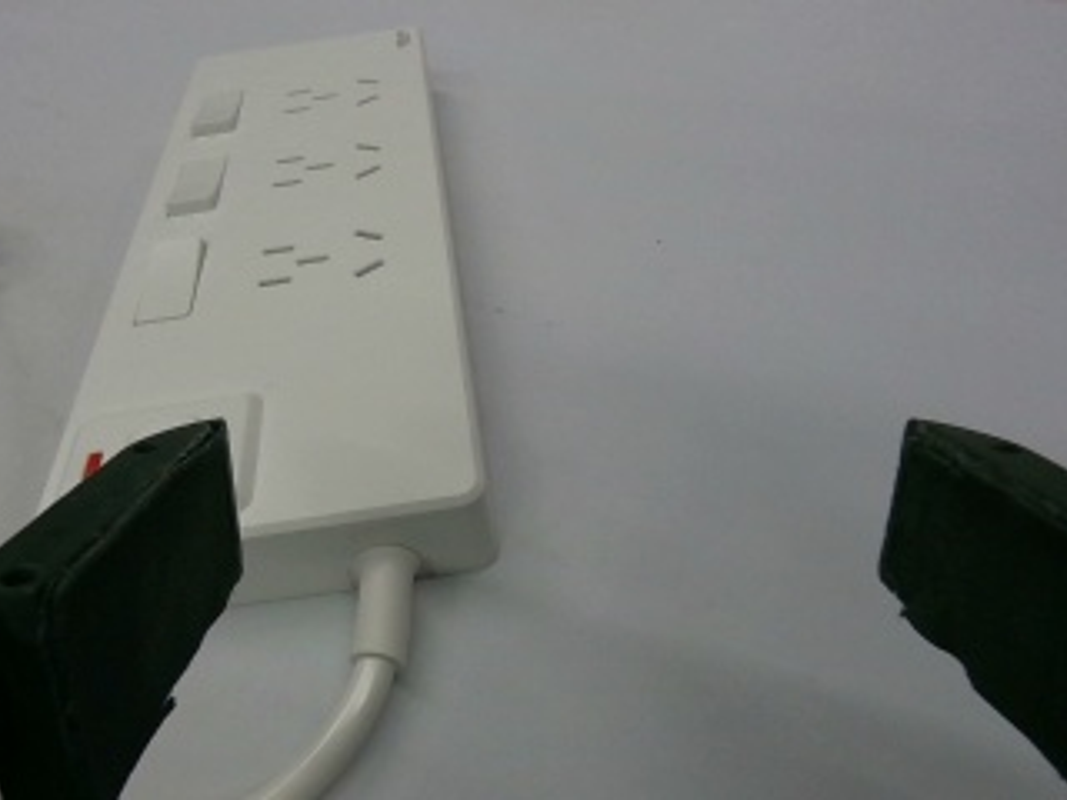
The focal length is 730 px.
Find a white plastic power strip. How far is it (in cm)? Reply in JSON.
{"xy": [285, 325], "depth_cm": 16.5}
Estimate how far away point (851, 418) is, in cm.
16.4
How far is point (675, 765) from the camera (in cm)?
12.0
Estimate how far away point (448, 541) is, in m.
0.14
